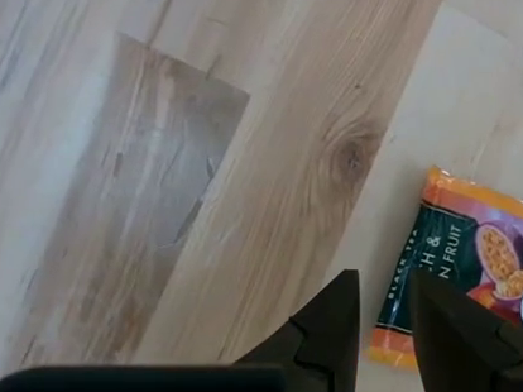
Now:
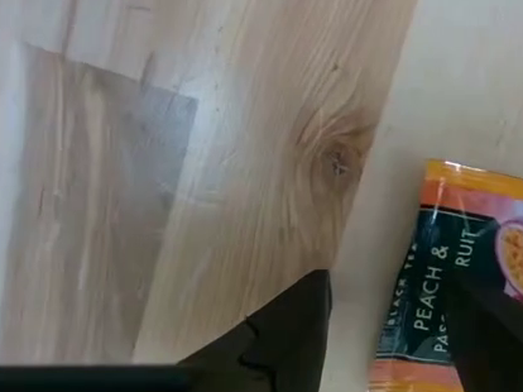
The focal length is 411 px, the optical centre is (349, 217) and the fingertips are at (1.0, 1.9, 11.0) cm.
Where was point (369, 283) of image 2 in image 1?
[371, 259]
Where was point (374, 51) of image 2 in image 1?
[388, 78]
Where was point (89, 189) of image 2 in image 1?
[148, 151]
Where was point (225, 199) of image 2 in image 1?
[260, 175]
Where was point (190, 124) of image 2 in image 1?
[241, 112]
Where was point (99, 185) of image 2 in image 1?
[157, 149]
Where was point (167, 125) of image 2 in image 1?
[222, 110]
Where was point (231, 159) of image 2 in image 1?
[269, 145]
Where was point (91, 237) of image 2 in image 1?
[141, 193]
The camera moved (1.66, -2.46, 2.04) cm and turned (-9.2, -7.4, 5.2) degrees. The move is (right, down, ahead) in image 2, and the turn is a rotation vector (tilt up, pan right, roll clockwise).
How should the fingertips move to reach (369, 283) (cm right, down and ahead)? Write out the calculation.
Same point in image 1: (371, 259)
Lens distortion: small
With the camera's turn undone = (371, 259) rotated by (9.2, 7.4, -5.2) degrees = (426, 188)
Disparity in y = 188 − 283 = -95 px
Pixels from centre = 188 − 217 = -29 px
Depth = (focal length × move down − pixels from centre × move ahead) ÷ disparity = (411 × (-2.46) − (-29) × 2.04) ÷ (-95) = (-1011.06 − (-59.16)) ÷ (-95) = -951.9 ÷ (-95) = 10.0 cm
Right of the camera = (x − centre x) × depth ÷ focal length = (369 − 349) × 10.0 ÷ 411 = 0.5 cm
Down from the camera = (y − centre y) × depth ÷ focal length = (283 − 217) × 10.0 ÷ 411 = 1.6 cm
From the fingertips = (right, down, depth) − fingertips = (0.5, 1.6, 10.0) − (1.0, 1.9, 11.0) = (-0.5, -0.3, -1.0) cm
Is that point where the fingertips would close? yes
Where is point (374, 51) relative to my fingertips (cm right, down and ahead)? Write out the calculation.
Same point in image 1: (388, 78)
Lens distortion: small
With the camera's turn undone = (388, 78) rotated by (9.2, 7.4, -5.2) degrees = (430, -10)
Disparity in y = -10 − 51 = -61 px
Pixels from centre = -10 − 217 = -227 px
Depth = (focal length × move down − pixels from centre × move ahead) ÷ disparity = (411 × (-2.46) − (-227) × 2.04) ÷ (-61) = (-1011.06 − (-463.08)) ÷ (-61) = -547.98 ÷ (-61) = 9.0 cm
Right of the camera = (x − centre x) × depth ÷ focal length = (374 − 349) × 9.0 ÷ 411 = 0.5 cm
Down from the camera = (y − centre y) × depth ÷ focal length = (51 − 217) × 9.0 ÷ 411 = -3.6 cm
From the fingertips = (right, down, depth) − fingertips = (0.5, -3.6, 9.0) − (1.0, 1.9, 11.0) = (-0.5, -5.5, -2.0) cm
Is that point where the fingertips would close? no
